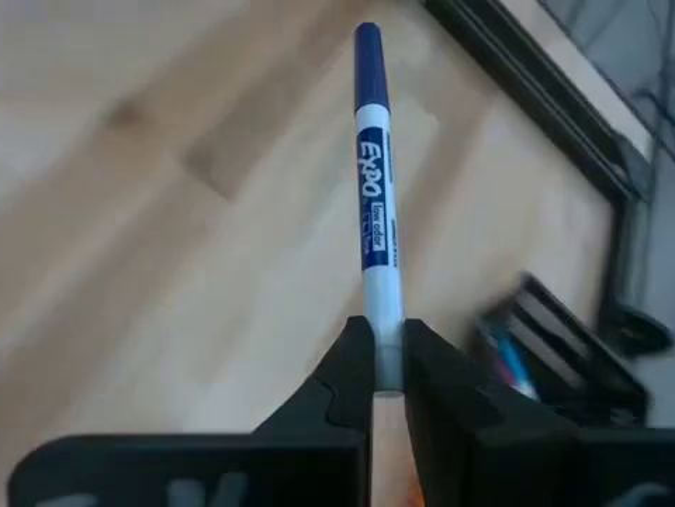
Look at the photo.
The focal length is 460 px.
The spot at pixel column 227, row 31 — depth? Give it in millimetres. approx. 302 mm
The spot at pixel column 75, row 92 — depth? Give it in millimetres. approx. 243 mm
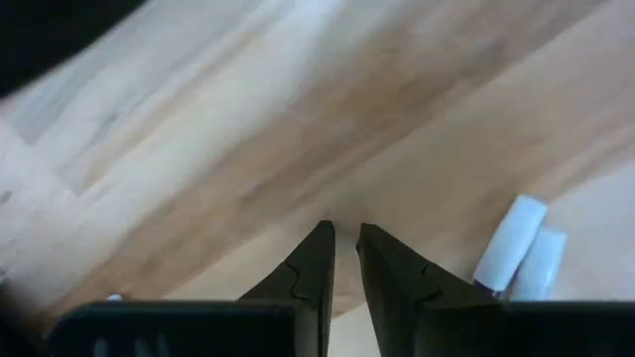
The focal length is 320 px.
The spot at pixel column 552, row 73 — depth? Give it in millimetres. approx. 87 mm
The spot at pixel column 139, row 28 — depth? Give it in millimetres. approx. 93 mm
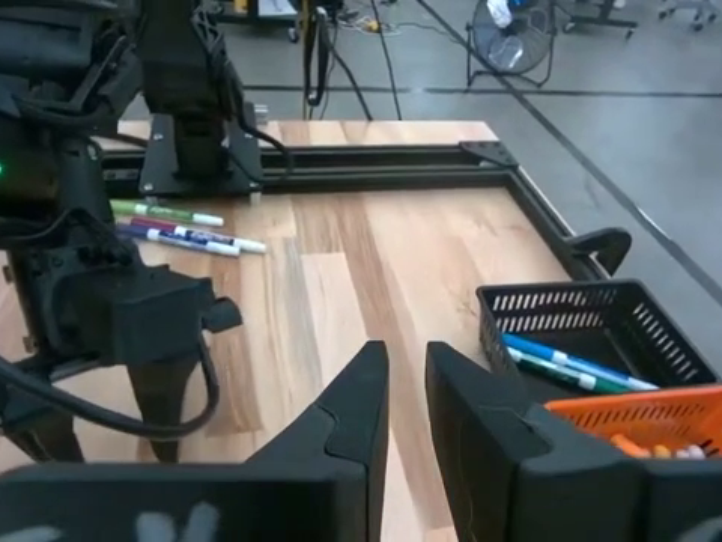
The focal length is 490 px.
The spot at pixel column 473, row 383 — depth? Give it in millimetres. approx. 82 mm
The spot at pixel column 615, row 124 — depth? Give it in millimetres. approx. 2815 mm
